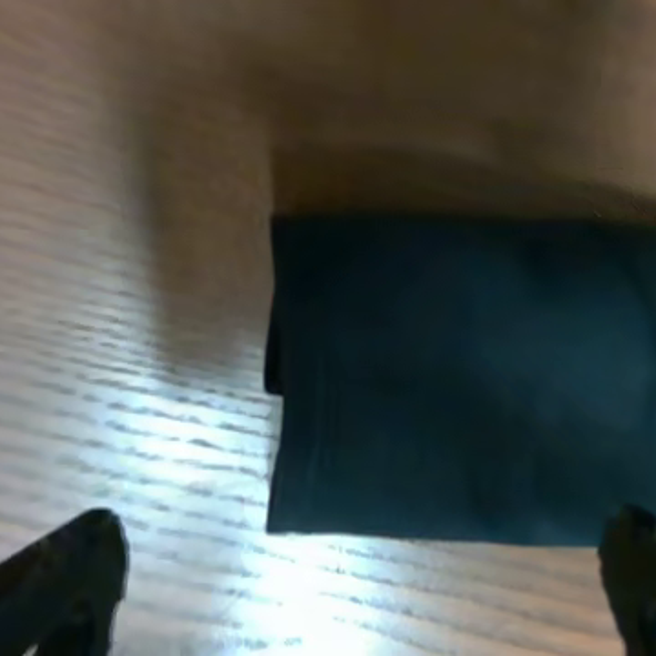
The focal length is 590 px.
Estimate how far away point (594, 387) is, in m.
0.156
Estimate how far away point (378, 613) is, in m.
0.172
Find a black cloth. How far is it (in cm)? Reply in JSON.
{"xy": [536, 374], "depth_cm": 15.3}
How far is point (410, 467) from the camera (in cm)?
15.1
